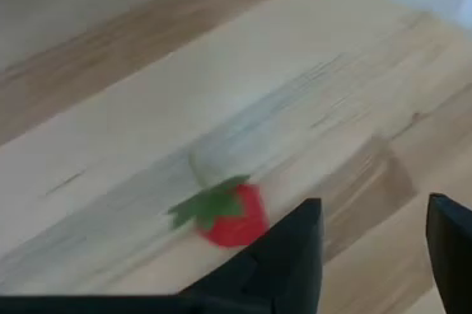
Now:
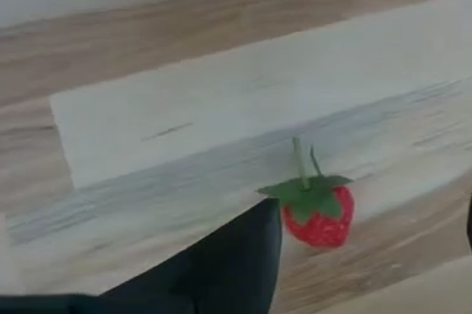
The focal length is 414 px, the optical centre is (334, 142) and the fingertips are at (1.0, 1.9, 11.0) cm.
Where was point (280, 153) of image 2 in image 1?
[182, 171]
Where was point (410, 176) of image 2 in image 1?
[316, 157]
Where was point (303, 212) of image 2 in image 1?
[213, 221]
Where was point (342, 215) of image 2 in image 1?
[249, 212]
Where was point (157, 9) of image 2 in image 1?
[27, 66]
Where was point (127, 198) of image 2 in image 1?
[44, 257]
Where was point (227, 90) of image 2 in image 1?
[115, 127]
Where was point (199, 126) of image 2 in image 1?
[96, 168]
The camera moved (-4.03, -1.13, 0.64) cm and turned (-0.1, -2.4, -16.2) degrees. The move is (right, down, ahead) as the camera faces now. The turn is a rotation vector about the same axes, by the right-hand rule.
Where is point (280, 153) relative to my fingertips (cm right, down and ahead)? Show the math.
Match in image 1: (182, 171)
Lens distortion: small
Without the rotation = (182, 171) rotated by (0.1, 2.4, 16.2) degrees = (199, 129)
Parallax in x = 199 - 280 = -81 px
Pixels from centre = 199 - 334 = -135 px
Depth = (focal length × move right - pixels from centre × move ahead) / parallax = (414 × (-4.03) - (-135) × 0.64) / (-81) = (-1668.42 - (-86.4)) / (-81) = -1582.02 / (-81) = 19.5 cm
Right of the camera = (x - centre x) × depth / focal length = (280 - 334) × 19.5 / 414 = -2.5 cm
Down from the camera = (y - centre y) × depth / focal length = (153 - 142) × 19.5 / 414 = 0.5 cm
From the fingertips = (right, down, depth) - fingertips = (-2.5, 0.5, 19.5) - (1.0, 1.9, 11.0) = (-3.5, -1.4, 8.5) cm
Between the fingers? no
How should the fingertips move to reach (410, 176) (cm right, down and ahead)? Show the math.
Match in image 1: (316, 157)
Lens distortion: small
Without the rotation = (316, 157) rotated by (0.1, 2.4, 16.2) degrees = (330, 153)
Parallax in x = 330 - 410 = -80 px
Pixels from centre = 330 - 334 = -4 px
Depth = (focal length × move right - pixels from centre × move ahead) / parallax = (414 × (-4.03) - (-4) × 0.64) / (-80) = (-1668.42 - (-2.56)) / (-80) = -1665.86 / (-80) = 20.8 cm
Right of the camera = (x - centre x) × depth / focal length = (410 - 334) × 20.8 / 414 = 3.8 cm
Down from the camera = (y - centre y) × depth / focal length = (176 - 142) × 20.8 / 414 = 1.7 cm
From the fingertips = (right, down, depth) - fingertips = (3.8, 1.7, 20.8) - (1.0, 1.9, 11.0) = (2.8, -0.2, 9.8) cm
Between the fingers? no
